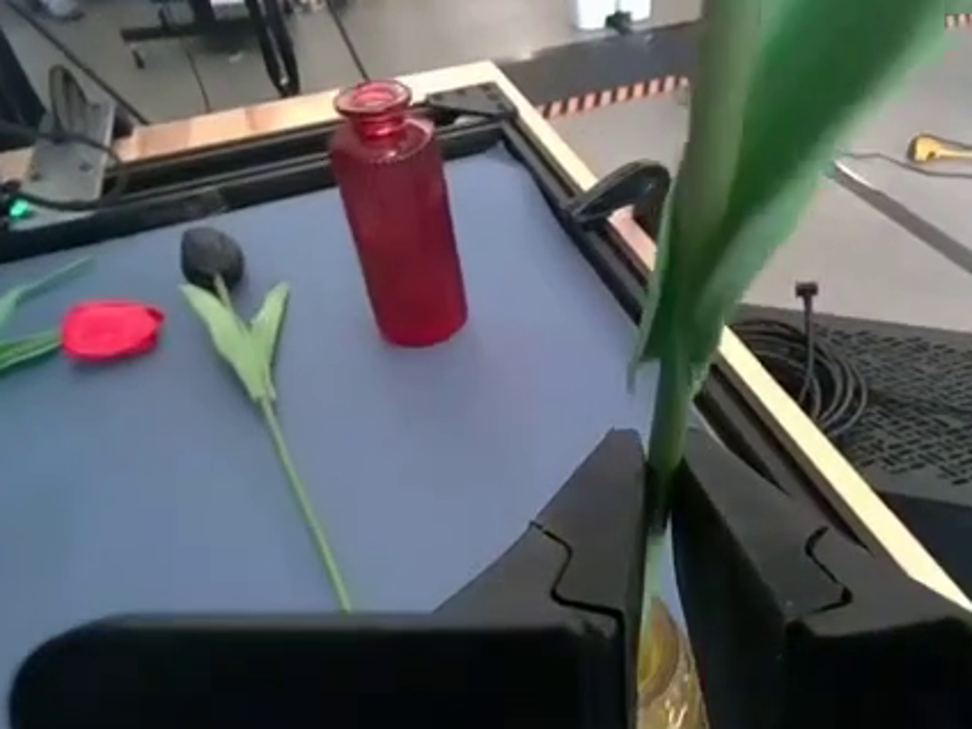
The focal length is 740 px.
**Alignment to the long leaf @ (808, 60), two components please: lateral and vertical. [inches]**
0.5 inches to the right / 2.2 inches up

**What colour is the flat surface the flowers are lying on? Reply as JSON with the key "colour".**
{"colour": "blue-grey"}

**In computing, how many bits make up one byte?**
Eight bits

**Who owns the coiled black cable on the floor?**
The photo can't tell me who owns the cable.

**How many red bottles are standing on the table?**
There is one red bottle standing on the table.

